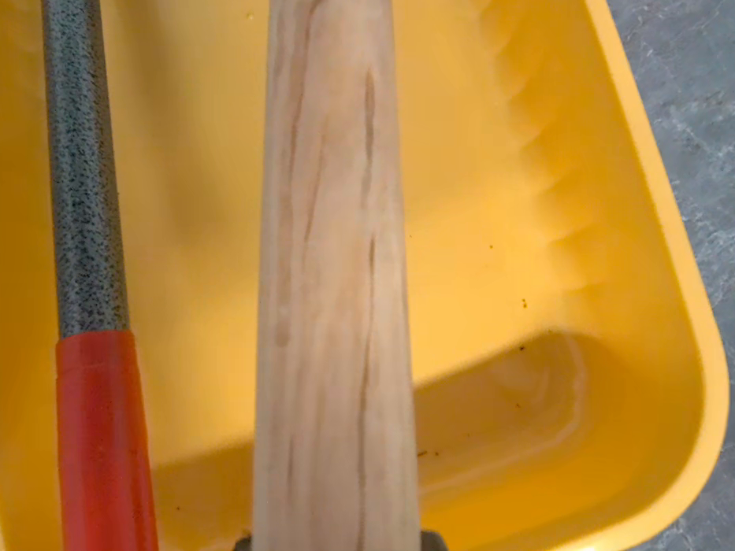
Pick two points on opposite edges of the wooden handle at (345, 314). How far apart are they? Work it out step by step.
Physical size ≈ 2.3 cm
Edges: (259, 314), (406, 314)
Size in pixels = 406 - 259 = 147 px
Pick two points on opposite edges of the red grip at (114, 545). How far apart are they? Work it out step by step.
Physical size ≈ 2.6 cm
Edges: (65, 549), (156, 543)
Size in pixels = sqrt((156 - 65)^2 + (549 - 543)^2) = 91 px
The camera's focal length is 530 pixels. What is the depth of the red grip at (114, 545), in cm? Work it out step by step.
Depth = focal length * physical size / size in pixels = 530 * 2.6 / 91 = 15.1 cm
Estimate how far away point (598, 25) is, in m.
0.193
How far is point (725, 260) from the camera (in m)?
0.252
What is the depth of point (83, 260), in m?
0.182
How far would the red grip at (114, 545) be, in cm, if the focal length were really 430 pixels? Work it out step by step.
Depth = focal length * physical size / size in pixels = 430 * 2.6 / 91 = 12.3 cm
